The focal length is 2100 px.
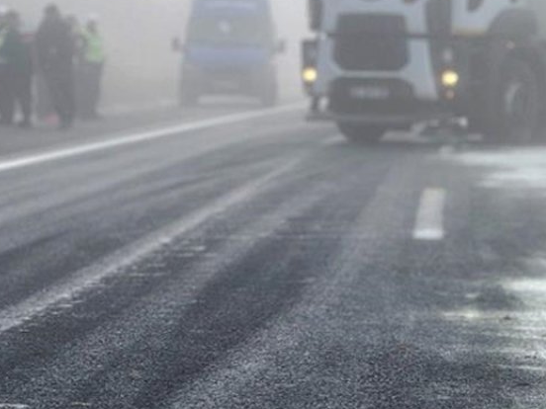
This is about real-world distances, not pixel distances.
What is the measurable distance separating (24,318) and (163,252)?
2621 millimetres

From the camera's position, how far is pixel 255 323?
25.7ft

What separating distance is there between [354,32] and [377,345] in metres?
16.1

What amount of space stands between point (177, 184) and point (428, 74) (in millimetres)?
7513

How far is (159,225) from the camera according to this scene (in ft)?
39.7

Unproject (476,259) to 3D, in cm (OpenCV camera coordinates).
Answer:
(102, 28, 1050)

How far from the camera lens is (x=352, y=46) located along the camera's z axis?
2324 centimetres

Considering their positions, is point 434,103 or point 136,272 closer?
point 136,272

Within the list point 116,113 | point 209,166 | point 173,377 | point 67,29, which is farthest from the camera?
point 116,113

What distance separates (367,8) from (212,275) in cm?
1385

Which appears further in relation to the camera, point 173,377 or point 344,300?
point 344,300

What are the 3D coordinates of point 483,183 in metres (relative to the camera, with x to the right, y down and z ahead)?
(1.67, -0.17, 16.61)

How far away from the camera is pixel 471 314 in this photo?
8279mm

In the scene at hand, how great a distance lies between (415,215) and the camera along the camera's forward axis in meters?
13.1

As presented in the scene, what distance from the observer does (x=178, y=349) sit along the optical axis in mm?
7130

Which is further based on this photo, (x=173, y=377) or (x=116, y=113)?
(x=116, y=113)

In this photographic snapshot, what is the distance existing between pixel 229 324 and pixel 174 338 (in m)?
0.44

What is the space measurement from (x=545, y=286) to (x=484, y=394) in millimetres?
3130

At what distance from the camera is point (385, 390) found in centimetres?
632

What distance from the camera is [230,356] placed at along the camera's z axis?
698 cm

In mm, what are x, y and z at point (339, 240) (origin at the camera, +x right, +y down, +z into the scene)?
(360, 195, 11297)

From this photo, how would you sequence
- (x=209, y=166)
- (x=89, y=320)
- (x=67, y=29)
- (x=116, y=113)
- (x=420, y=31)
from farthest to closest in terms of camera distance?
(x=116, y=113) → (x=67, y=29) → (x=420, y=31) → (x=209, y=166) → (x=89, y=320)

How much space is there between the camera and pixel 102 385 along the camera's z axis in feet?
20.9
